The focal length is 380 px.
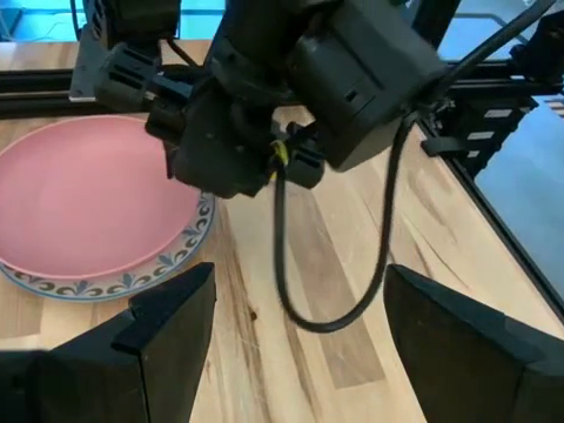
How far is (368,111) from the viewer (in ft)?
0.603

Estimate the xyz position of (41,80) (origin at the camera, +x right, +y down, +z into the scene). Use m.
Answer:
(-0.313, -0.171, 0.471)

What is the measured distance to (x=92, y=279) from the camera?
304 mm

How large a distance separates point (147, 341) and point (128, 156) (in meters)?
0.390

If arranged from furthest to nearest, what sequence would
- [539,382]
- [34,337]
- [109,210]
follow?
[109,210]
[34,337]
[539,382]

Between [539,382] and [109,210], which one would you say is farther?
[109,210]

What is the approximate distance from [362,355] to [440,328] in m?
0.258

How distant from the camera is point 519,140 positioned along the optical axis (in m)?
1.783

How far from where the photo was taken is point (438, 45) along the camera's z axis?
0.505 m

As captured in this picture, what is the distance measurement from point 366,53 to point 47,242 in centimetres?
31.7

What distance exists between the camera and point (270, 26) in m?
0.201

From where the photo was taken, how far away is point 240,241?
369 mm

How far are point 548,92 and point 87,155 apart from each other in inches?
26.82

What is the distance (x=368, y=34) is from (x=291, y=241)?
22.7cm

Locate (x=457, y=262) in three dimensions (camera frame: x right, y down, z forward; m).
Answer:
(0.174, 0.051, 0.392)

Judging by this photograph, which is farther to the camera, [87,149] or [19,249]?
[87,149]

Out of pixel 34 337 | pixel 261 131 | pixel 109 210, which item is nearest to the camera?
pixel 261 131

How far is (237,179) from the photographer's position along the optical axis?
23.9 centimetres

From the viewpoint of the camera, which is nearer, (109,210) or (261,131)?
(261,131)

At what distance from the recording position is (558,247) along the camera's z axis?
139.4 centimetres

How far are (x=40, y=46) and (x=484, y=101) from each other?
672 millimetres

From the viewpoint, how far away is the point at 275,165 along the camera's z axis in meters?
0.252

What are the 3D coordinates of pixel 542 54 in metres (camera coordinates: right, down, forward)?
(0.391, -0.237, 0.602)
